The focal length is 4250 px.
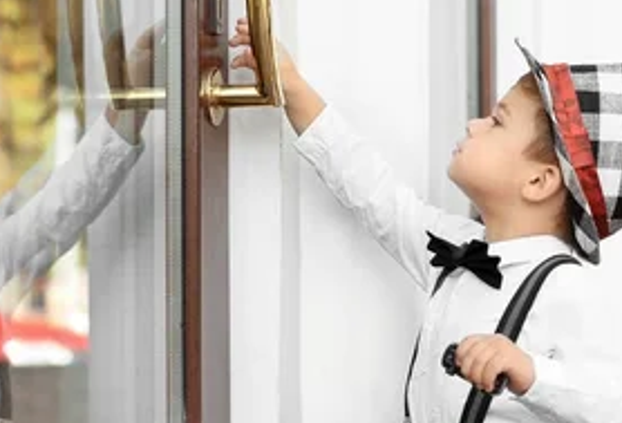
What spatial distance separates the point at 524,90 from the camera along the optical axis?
6.67 metres

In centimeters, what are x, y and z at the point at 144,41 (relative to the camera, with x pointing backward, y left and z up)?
(-621, 24, 25)

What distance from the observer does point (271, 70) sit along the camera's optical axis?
6.23 meters

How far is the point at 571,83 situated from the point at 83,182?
1.02 metres

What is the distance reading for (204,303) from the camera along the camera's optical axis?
21.1 ft

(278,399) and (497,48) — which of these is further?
(497,48)

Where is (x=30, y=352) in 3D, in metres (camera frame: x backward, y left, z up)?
(-5.47, 0.36, -0.18)

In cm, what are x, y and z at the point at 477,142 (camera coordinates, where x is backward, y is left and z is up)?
(-656, -26, 11)

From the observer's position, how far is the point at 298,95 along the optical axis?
6622 millimetres

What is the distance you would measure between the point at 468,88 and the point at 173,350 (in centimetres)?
181

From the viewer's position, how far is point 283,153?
22.2 feet

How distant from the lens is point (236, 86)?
648 centimetres

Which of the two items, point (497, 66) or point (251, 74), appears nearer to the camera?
point (251, 74)

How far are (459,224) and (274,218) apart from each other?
0.30 m

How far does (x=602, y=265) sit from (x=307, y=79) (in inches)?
99.9

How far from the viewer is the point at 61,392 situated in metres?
5.61

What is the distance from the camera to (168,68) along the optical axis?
20.8 feet

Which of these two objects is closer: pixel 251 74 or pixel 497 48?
pixel 251 74

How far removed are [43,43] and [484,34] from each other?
109 inches

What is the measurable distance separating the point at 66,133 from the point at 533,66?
1.07 m

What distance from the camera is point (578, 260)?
6.59 metres
